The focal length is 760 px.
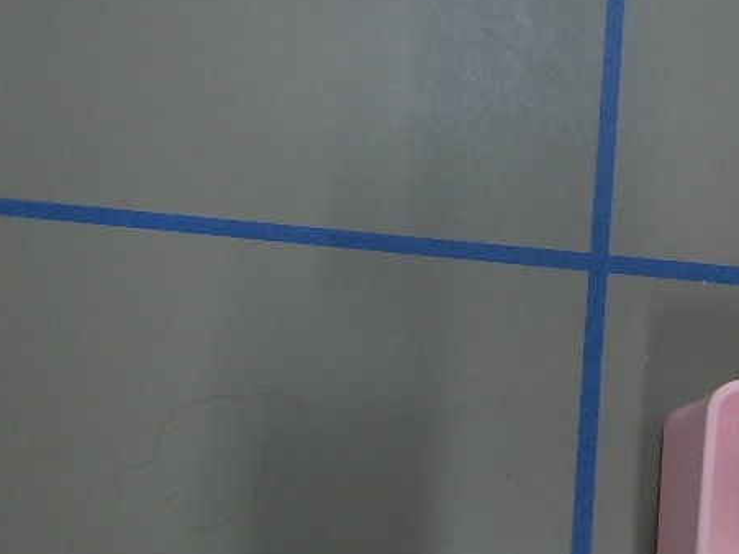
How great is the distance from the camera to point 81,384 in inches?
17.03

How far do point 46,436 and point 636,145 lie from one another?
1.202ft

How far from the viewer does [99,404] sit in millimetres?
429

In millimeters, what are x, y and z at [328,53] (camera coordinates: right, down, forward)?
(-24, -133, 452)

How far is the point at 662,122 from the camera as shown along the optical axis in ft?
1.383

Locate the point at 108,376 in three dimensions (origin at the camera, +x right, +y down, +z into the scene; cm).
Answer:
(-14.4, 5.5, 43.2)

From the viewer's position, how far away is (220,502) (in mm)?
412

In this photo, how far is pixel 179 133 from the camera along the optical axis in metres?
0.453

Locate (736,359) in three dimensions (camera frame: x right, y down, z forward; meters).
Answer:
(0.196, 0.044, 0.394)

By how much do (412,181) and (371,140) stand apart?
0.114 ft

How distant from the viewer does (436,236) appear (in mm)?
425

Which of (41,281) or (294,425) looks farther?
(41,281)

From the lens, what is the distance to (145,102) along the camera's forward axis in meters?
0.459

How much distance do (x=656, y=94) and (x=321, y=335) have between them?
0.772 ft

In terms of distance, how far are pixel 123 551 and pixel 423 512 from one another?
160mm

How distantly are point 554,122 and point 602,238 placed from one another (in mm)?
73

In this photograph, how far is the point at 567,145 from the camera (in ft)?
1.396

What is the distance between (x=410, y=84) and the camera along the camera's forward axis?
1.453ft

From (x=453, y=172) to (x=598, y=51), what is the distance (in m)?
0.113

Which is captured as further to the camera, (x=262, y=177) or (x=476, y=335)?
(x=262, y=177)

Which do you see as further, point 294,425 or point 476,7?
point 476,7
